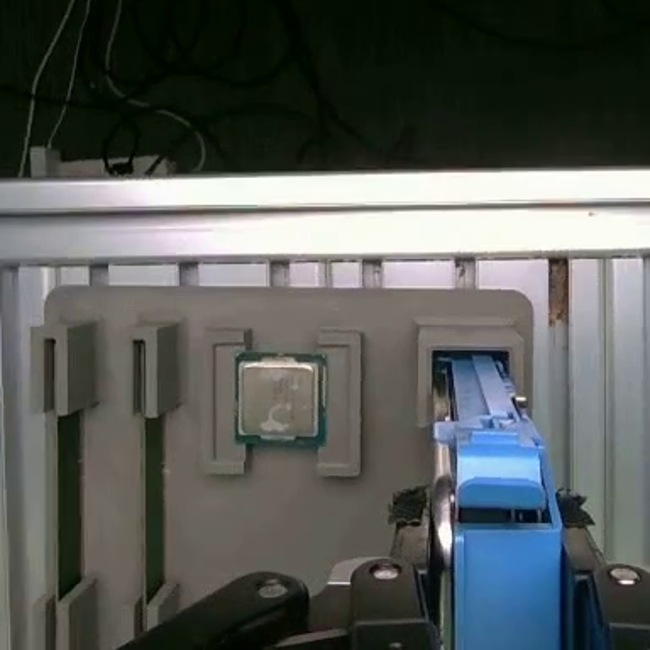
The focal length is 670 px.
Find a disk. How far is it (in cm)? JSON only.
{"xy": [496, 471], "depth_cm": 13.6}
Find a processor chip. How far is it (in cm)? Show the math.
Location: (281, 400)
Opposite edges: (234, 398), (325, 398)
Apparent size = 325 - 234 = 91 px
Actual size ≈ 3.7 cm
Distance from the camera = focal length * actual size / apparent size = 670 * 3.7 / 91 = 27.2 cm
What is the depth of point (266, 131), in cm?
111.9
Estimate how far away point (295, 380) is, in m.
0.267
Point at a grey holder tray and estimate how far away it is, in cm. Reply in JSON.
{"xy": [117, 322], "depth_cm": 27.7}
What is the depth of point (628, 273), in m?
0.285
